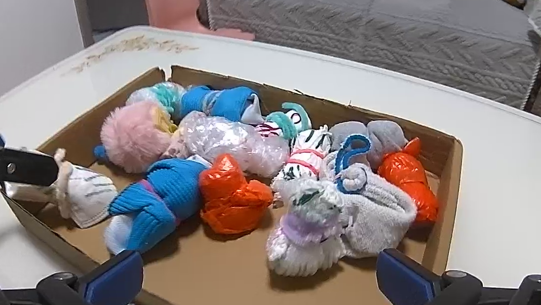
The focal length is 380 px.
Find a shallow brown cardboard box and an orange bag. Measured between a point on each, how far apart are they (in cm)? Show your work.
Shallow brown cardboard box: pixel (204, 281), depth ≈ 24.4 cm
Orange bag: pixel (235, 208), depth ≈ 25.9 cm
Offset in the image plane ≈ 5.2 cm
Depth offset = 25.9 - 24.4 = 1.5 cm
Total distance = sqrt(offset in the image plane^2 + depth offset^2) = sqrt(5.2^2 + 1.5^2) = 5.4 cm
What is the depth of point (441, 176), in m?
0.302
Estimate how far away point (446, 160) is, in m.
0.296
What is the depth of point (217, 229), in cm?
26.6
